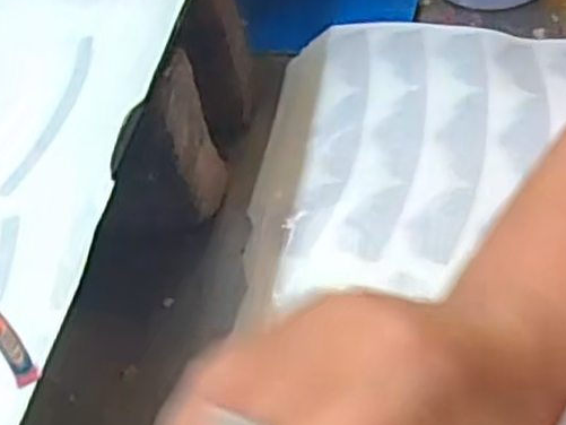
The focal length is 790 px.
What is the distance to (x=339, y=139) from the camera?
22.40 inches

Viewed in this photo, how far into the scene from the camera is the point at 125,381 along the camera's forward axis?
1.585 ft

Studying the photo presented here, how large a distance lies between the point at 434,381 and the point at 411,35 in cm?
45.1

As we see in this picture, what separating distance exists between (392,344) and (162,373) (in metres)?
0.31

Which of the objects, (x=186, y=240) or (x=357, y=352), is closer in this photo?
(x=357, y=352)

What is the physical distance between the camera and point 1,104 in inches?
17.38

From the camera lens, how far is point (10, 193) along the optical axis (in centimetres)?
40.1

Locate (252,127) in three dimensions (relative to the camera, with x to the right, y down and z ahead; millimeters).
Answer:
(-20, -65, 611)

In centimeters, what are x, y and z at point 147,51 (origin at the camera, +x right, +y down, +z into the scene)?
(-7.0, -8.7, 44.4)

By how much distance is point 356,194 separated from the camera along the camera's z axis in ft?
1.73

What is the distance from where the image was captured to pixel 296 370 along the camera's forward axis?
0.21 meters

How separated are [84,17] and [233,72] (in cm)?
12.0

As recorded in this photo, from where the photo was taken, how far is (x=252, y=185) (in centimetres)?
56.7

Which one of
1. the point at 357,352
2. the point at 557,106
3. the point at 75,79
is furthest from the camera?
the point at 557,106

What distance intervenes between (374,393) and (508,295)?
3.44 inches

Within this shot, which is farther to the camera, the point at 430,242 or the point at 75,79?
the point at 430,242

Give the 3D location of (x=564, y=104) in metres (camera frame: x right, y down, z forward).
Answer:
(0.203, -0.077, 0.542)

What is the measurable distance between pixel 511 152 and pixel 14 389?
33.8 centimetres

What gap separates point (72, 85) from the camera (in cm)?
43.6

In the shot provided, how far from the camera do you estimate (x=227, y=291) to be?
0.52 m

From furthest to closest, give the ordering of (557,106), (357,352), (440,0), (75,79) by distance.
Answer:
(440,0)
(557,106)
(75,79)
(357,352)

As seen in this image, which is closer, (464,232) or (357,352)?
(357,352)

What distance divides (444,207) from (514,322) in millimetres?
264
